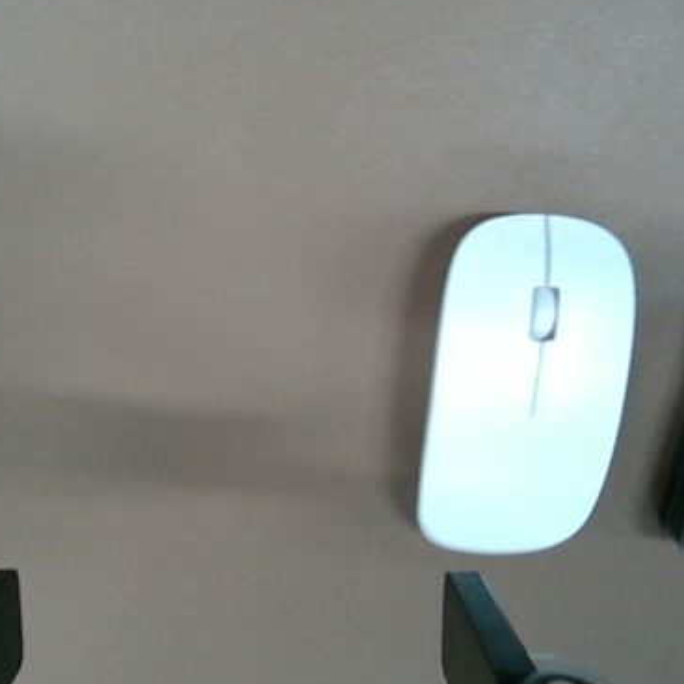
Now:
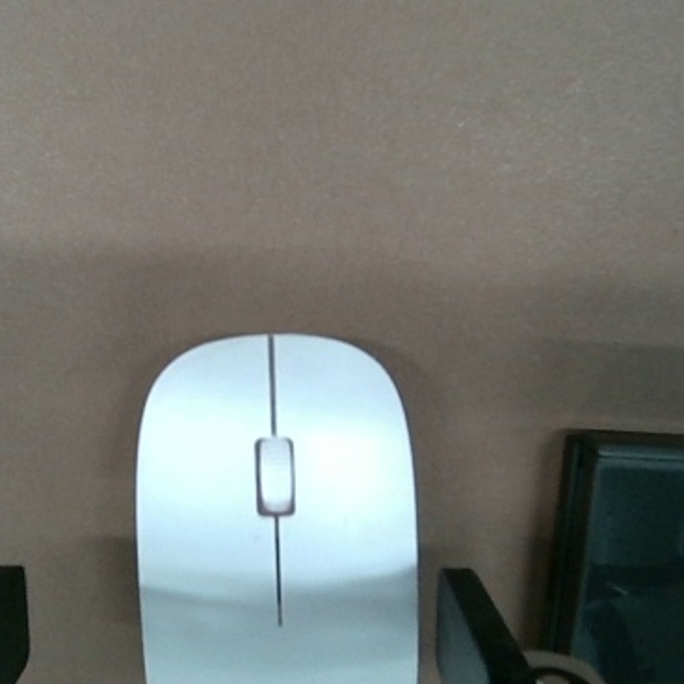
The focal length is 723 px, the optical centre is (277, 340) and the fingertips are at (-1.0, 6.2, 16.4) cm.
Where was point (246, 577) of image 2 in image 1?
[514, 379]
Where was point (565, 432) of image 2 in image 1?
out of view
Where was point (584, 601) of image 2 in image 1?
out of view
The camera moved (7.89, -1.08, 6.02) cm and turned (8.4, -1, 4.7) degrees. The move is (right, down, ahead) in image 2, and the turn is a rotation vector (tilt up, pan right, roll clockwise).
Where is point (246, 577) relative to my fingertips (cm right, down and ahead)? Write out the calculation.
In image 1: (514, 379)
Lens distortion: small
Without the rotation = (514, 379) rotated by (-8.4, 1, -4.7) degrees = (539, 467)
Shift in x = 539 - 246 = 293 px
Pixels from centre = 539 - 277 = 262 px
Depth = (focal length * move right - pixels from centre * move ahead) / shift = (723 * 7.89 - 262 * 6.02) / 293 = (5704.47 - 1577.24) / 293 = 4127.23 / 293 = 14.1 cm
Right of the camera = (x - centre x) * depth / focal length = (246 - 277) * 14.1 / 723 = -0.6 cm
Down from the camera = (y - centre y) * depth / focal length = (577 - 340) * 14.1 / 723 = 4.6 cm
Offset = (right, down, depth) - fingertips = (-0.6, 4.6, 14.1) - (-1.0, 6.2, 16.4) = (0.4, -1.6, -2.3) cm
Is that point where the fingertips would close? maybe
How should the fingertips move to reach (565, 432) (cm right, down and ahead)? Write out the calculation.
In image 1: out of view, so can't triangulate
Depth ~ 16.1 cm
Right of the camera = (x - centre x) * depth / focal length = (565 - 277) * 16.1 / 723 = 6.4 cm
Down from the camera = (y - centre y) * depth / focal length = (432 - 340) * 16.1 / 723 = 2.0 cm
Offset = (right, down, depth) - fingertips = (6.4, 2.0, 16.1) - (-1.0, 6.2, 16.4) = (7.4, -4.2, -0.3) cm
Is that point where the fingertips would close? no
